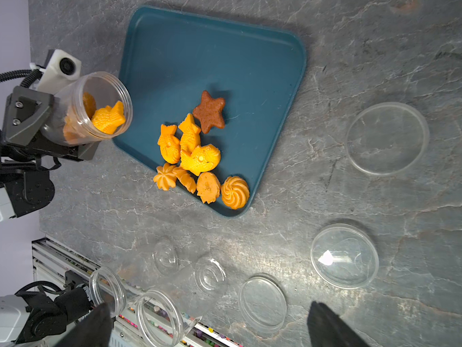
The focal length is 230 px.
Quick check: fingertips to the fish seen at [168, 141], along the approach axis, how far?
28.3 centimetres along the approach axis.

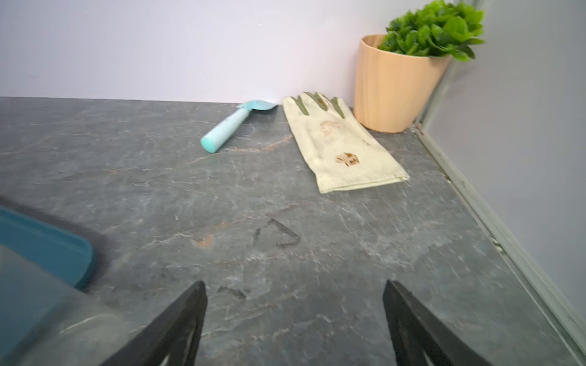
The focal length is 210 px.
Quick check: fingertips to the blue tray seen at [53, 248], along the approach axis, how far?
8.5 centimetres along the approach axis.

